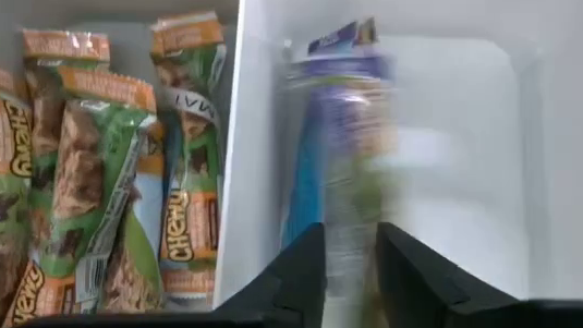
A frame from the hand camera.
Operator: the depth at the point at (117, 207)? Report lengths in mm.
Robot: 164
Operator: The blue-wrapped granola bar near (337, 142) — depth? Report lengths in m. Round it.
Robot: 0.11
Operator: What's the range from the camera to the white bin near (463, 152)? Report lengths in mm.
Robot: 171
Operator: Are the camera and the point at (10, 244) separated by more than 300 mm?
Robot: nope
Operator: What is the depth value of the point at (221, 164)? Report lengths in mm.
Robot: 174
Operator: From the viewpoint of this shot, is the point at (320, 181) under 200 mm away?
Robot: yep
